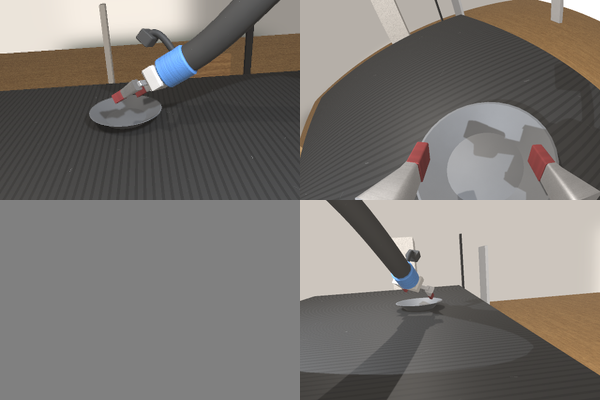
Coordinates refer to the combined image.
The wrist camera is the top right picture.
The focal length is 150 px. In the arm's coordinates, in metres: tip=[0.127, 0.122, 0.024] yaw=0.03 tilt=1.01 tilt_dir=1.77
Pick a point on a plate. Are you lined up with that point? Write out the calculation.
Plate: pixel (484, 165)
Going straight down, the gripper lands at: (487, 168)
Gap right in the picture ≈ -0.003 m
Gap up in the picture ≈ 0.004 m
Picture right, in the arm's axes = (cos(yaw), sin(yaw)) = (cos(0.03), sin(0.03)) = (1.000, 0.030)
Picture up, in the arm's axes = (-sin(yaw), cos(yaw)) = (-0.030, 1.000)
Move = gap right × picture right + gap up × picture up = -0.003 × (1.000, 0.030) + 0.004 × (-0.030, 1.000) = (-0.003, 0.004) m
Goal = tip + move = (0.127, 0.122) + (-0.003, 0.004) = (0.124, 0.126) m
Length of the move = √((-0.003)² + 0.004²) = 0.005 m
Lined up (within 0.02 m)? 0.005 < 0.02, so yes
